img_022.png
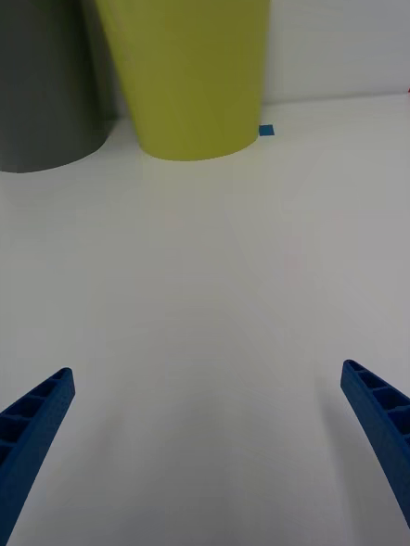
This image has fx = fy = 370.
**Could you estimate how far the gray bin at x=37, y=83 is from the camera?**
About 382 millimeters

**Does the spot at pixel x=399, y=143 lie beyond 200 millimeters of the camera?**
Yes

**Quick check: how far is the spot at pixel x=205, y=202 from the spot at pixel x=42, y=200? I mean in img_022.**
About 175 millimeters

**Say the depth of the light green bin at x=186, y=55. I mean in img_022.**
About 349 millimeters

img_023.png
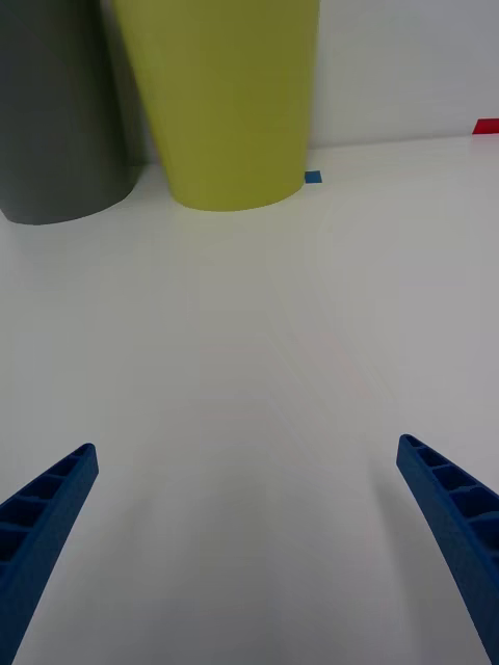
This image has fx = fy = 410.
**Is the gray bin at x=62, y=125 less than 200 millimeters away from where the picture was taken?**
No

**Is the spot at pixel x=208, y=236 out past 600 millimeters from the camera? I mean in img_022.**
No

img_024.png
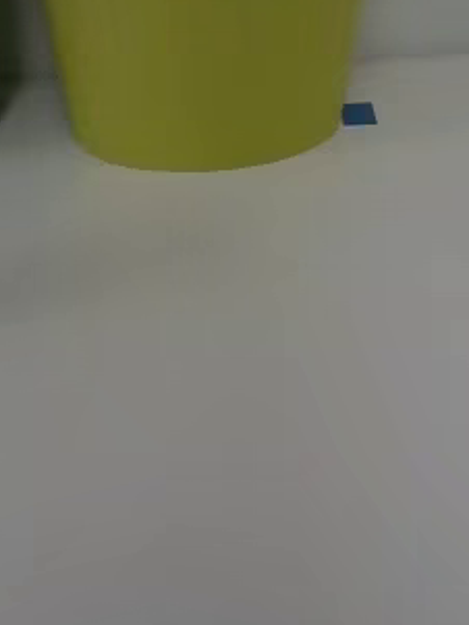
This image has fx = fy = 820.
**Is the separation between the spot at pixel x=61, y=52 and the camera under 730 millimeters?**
Yes

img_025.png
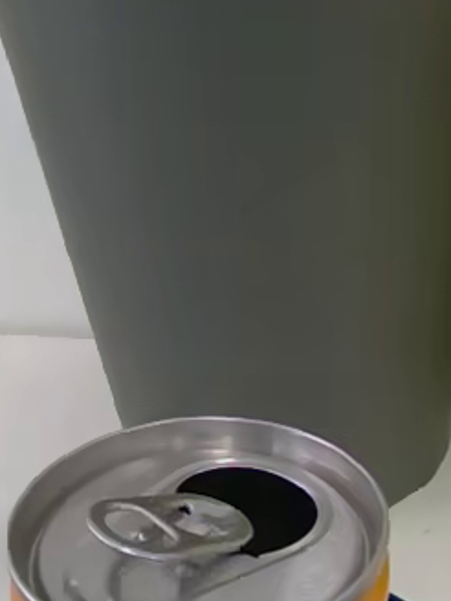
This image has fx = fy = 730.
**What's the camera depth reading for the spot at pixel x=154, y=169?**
About 232 millimeters

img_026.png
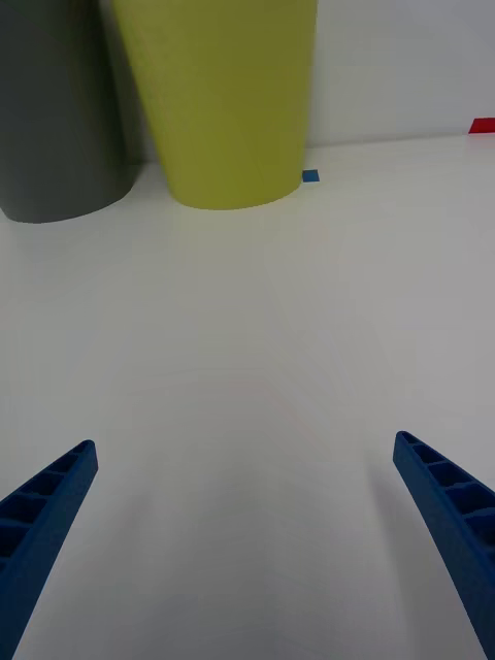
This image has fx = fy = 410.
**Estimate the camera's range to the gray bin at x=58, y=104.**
About 374 millimeters

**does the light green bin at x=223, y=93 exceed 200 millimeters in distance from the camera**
Yes

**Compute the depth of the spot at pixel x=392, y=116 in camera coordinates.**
About 530 millimeters

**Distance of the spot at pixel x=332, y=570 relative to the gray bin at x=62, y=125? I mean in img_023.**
About 426 millimeters

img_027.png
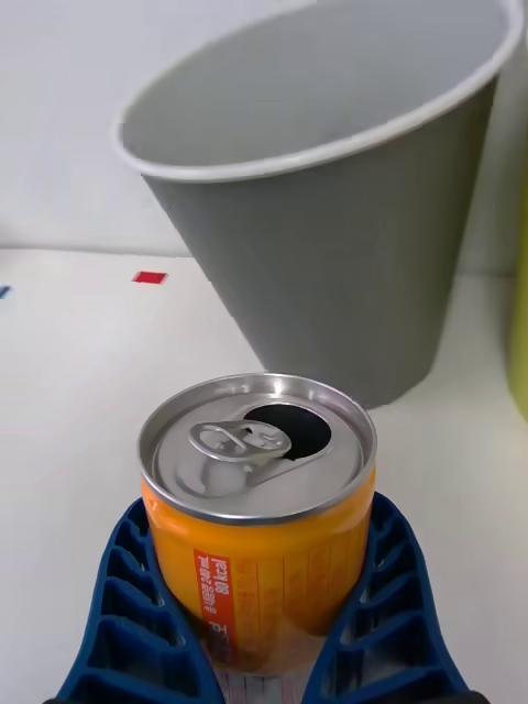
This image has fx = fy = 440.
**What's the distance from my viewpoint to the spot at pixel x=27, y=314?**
About 550 millimeters

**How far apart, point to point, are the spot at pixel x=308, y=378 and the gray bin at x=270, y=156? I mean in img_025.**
About 81 millimeters

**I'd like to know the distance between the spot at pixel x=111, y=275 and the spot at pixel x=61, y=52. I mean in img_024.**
About 168 millimeters

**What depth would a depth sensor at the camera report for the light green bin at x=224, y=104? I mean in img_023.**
About 356 millimeters

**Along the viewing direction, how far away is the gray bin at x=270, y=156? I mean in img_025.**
About 223 millimeters

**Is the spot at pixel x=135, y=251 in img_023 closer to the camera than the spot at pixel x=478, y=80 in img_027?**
No

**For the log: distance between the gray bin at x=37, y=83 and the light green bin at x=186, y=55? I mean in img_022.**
About 164 millimeters

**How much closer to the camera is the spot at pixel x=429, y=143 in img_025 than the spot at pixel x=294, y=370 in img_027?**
64 millimeters

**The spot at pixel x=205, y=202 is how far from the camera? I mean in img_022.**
About 350 millimeters

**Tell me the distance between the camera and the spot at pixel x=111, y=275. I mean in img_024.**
About 351 millimeters

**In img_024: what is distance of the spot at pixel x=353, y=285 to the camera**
About 341 millimeters

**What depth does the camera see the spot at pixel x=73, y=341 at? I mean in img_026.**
About 280 millimeters

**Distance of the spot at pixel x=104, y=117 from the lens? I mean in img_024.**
About 451 millimeters

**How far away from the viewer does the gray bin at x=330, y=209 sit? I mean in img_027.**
About 179 millimeters

